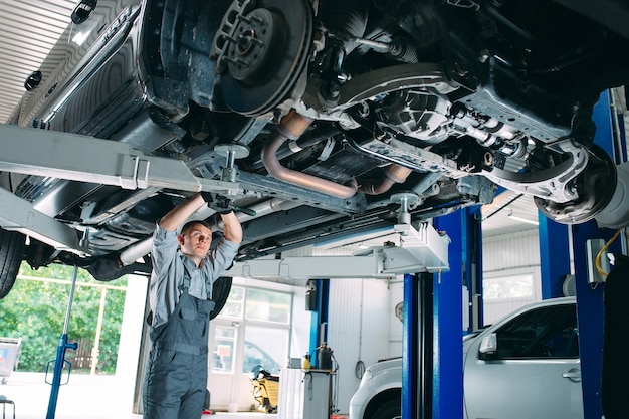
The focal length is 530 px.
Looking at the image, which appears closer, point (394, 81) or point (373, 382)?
point (394, 81)

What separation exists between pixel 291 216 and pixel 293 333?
406 inches

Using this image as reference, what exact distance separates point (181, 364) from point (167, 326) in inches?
8.1

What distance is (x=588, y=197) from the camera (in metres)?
2.48

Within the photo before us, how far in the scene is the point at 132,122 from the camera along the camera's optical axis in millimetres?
2139

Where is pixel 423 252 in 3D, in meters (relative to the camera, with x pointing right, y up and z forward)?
(0.63, -0.25, 3.07)

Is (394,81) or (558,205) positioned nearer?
(394,81)

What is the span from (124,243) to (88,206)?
757mm

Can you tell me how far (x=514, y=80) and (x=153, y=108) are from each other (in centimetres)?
133

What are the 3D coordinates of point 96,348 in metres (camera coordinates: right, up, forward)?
(-6.09, -3.88, 14.76)

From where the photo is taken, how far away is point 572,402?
133 inches

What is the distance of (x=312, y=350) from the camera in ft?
26.5

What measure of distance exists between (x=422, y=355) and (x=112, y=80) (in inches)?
100

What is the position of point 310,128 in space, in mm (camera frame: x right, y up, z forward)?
(-16, 361, 2338)

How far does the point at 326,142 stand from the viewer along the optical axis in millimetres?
2375

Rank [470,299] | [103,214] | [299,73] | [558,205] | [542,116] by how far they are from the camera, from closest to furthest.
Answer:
[299,73], [542,116], [558,205], [103,214], [470,299]

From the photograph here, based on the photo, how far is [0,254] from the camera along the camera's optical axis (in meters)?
4.18

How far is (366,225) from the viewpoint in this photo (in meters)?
3.27

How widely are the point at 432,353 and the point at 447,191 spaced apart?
3.92ft

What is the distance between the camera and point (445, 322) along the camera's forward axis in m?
3.44

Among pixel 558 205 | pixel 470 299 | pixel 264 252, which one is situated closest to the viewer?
pixel 558 205

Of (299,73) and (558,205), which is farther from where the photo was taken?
(558,205)

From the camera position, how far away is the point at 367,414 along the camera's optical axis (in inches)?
181
